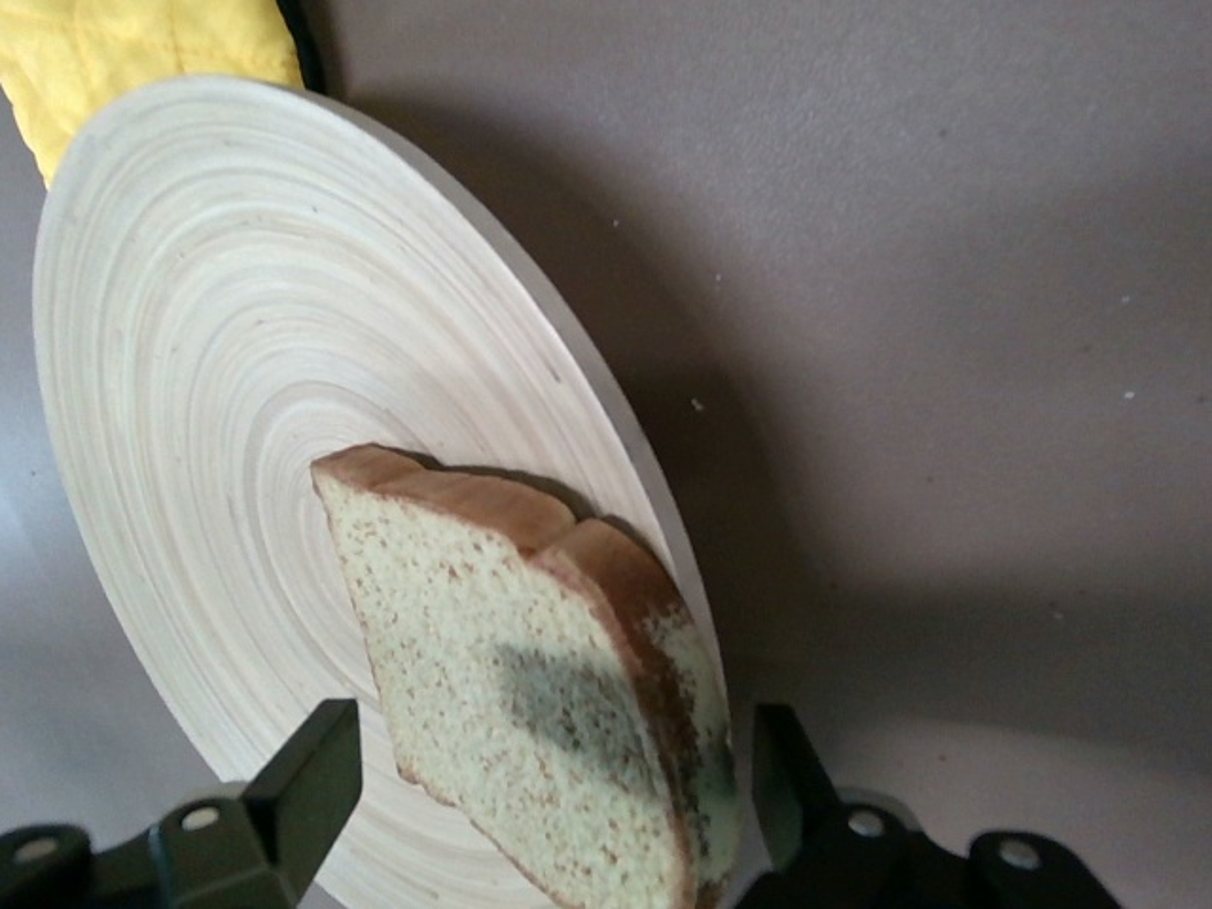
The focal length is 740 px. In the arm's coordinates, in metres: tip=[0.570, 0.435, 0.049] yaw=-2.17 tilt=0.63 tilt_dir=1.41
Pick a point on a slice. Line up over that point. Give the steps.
Slice: pixel (550, 703)
Where the gripper would land: (563, 724)
Error right in the picture ≈ -0.003 m
Error up in the picture ≈ 0.006 m
Picture right, in the arm's axes = (cos(yaw), sin(yaw)) = (cos(-2.17), sin(-2.17)) = (-0.564, -0.826)
Picture up, in the arm's axes = (-sin(yaw), cos(yaw)) = (0.826, -0.564)
Move = error right * picture right + error up * picture up = -0.003 * (-0.564, -0.826) + 0.006 * (0.826, -0.564) = (0.007, -0.001) m
Target = tip + move = (0.570, 0.435) + (0.007, -0.001) = (0.577, 0.434) m
Length of the move = sqrt(0.007^2 + (-0.001)^2) = 0.007 m
Already lined up (within 0.02 m)? 0.007 < 0.02, so yes
